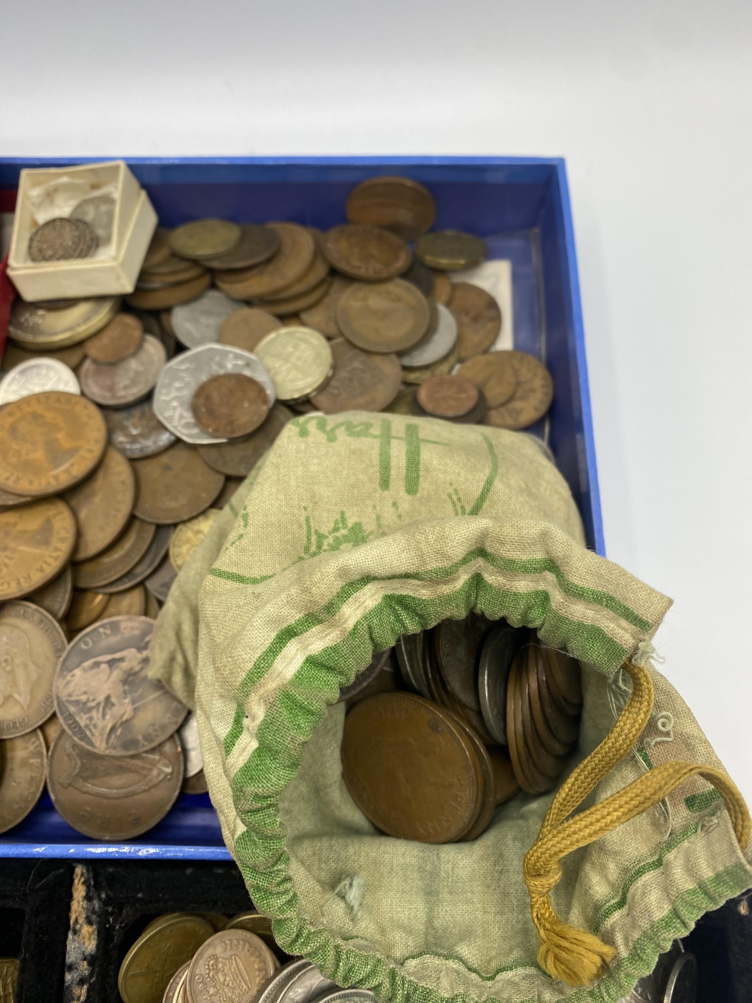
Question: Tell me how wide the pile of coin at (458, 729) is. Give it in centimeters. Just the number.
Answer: 4.8

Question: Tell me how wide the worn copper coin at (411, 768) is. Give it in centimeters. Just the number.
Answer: 3.0

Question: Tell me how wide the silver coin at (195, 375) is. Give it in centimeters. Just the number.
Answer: 2.9

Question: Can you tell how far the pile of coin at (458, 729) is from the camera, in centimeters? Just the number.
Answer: 17.6

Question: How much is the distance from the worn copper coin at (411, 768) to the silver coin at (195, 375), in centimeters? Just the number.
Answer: 12.0

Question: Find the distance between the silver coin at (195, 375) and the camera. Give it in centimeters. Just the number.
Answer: 24.9

